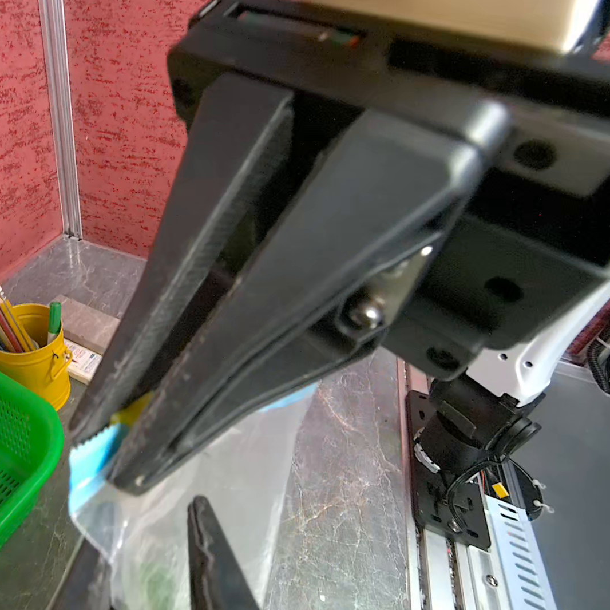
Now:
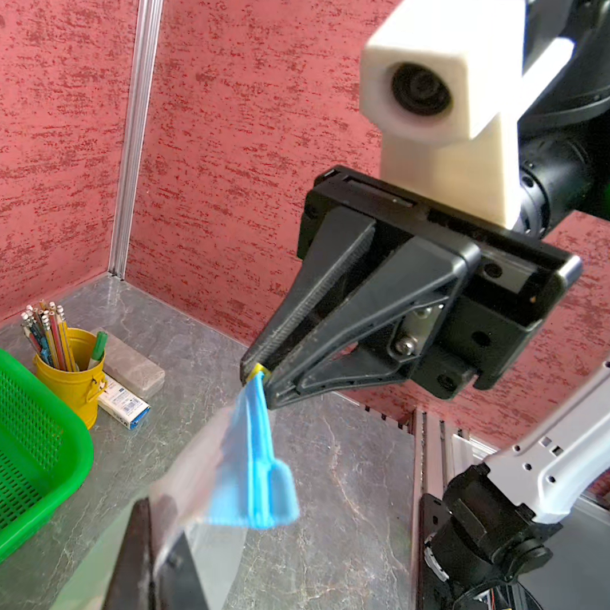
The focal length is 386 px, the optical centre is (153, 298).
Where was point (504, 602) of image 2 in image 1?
[495, 479]
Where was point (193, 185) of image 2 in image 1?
[133, 120]
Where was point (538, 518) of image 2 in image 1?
[521, 403]
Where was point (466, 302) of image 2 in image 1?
moved
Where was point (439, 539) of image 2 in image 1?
[427, 433]
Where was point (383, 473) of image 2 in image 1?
[368, 380]
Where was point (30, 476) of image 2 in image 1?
[8, 467]
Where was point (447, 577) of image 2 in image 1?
[438, 468]
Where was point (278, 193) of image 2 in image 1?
hidden
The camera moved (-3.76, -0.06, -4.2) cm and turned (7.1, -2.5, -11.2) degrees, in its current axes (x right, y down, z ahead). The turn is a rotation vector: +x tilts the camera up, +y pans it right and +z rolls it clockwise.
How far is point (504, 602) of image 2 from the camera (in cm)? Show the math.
Match in image 1: (495, 479)
Lens distortion: small, but non-square pixels can throw off triangulation
Depth by eye ~ 46.6 cm
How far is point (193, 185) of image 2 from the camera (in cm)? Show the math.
Match in image 1: (133, 120)
Lens distortion: small, but non-square pixels can throw off triangulation
Depth by eye ~ 85.6 cm
